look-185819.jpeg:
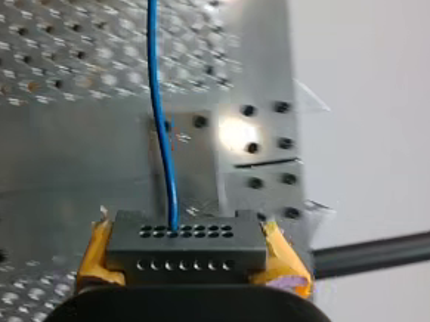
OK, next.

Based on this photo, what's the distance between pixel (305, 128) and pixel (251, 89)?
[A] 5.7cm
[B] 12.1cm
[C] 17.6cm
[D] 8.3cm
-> [D]
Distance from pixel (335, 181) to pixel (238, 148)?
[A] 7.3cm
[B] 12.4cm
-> [B]
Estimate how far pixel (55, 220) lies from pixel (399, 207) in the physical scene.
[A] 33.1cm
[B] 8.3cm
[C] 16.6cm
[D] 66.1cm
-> [A]
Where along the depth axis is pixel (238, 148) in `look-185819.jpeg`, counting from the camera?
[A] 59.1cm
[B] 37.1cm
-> [B]
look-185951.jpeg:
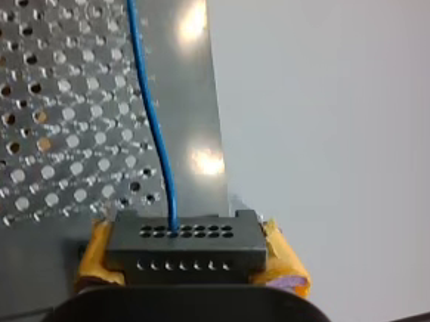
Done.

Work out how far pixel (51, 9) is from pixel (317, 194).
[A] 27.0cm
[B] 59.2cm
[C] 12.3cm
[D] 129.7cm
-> [A]
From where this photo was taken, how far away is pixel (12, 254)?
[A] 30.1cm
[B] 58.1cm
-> [A]
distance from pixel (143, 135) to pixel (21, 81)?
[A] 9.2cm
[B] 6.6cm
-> [A]
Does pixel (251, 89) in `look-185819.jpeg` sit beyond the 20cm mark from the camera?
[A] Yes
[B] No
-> [A]
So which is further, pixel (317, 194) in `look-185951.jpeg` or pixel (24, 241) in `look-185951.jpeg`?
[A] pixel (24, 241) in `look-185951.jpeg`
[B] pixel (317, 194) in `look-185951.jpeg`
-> [B]
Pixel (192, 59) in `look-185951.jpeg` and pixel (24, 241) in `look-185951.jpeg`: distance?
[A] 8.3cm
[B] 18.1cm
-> [B]
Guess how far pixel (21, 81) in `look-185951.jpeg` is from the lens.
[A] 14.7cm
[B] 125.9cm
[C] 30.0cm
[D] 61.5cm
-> [C]
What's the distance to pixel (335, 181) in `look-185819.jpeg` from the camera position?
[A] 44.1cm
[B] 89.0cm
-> [A]
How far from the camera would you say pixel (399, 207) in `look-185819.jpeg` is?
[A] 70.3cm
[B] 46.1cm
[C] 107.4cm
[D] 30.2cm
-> [B]
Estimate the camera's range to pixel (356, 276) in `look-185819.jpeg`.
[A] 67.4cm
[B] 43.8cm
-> [B]
